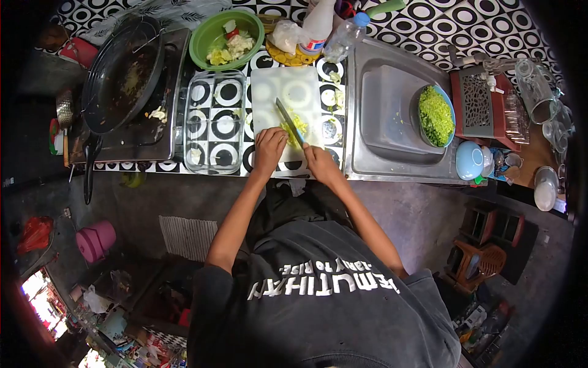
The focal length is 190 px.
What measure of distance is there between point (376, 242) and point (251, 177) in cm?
33.2

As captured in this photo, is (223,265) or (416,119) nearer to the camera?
(223,265)

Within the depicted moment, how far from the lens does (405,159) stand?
0.59m

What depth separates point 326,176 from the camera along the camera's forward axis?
0.40m

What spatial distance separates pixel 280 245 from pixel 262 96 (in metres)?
0.40

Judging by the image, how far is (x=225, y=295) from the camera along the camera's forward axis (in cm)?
25.3

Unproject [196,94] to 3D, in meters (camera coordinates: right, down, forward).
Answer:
(-0.293, -0.253, 0.477)

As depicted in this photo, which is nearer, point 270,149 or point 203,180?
point 270,149

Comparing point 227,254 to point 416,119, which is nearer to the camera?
point 227,254

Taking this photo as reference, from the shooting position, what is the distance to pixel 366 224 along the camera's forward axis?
366mm

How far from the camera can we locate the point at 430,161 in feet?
2.03

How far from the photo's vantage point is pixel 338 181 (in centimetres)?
39.3

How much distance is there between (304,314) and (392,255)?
0.855 ft

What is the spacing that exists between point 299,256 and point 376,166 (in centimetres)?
41.4

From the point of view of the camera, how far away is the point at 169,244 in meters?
1.33

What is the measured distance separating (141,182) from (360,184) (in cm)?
178.1

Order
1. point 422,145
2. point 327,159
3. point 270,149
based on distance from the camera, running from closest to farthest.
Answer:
point 327,159
point 270,149
point 422,145

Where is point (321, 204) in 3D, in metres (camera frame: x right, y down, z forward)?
(0.086, 0.081, 0.563)

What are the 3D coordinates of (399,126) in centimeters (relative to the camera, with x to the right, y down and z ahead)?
(34.9, -17.1, 52.9)

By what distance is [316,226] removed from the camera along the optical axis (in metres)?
0.40

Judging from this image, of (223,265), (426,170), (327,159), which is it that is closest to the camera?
(223,265)

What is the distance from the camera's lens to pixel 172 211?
4.244ft

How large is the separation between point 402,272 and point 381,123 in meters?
0.43
